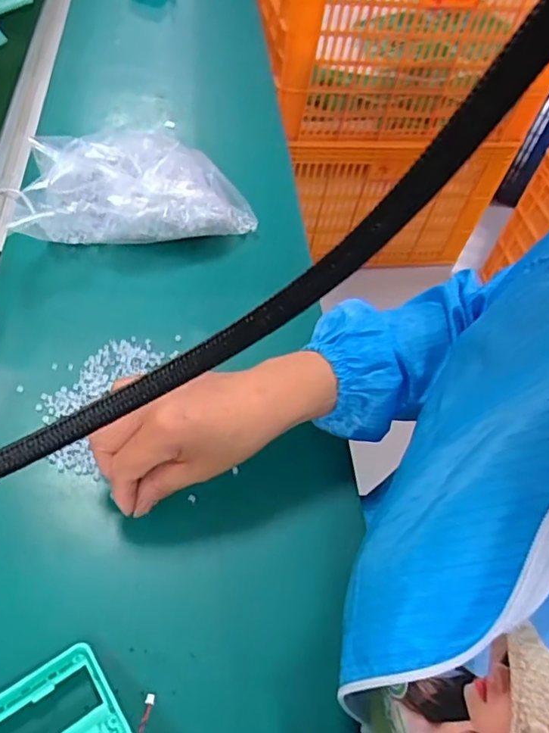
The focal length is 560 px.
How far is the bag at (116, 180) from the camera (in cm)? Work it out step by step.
Edge pixels: (7, 224), (254, 214)
Physical span: about 24.4 cm
Apparent span = sqrt((254 - 7)^2 + (224 - 214)^2) = 247 px
Depth = focal length * physical span / apparent span = 560 * 24.4 / 247 = 55.3 cm
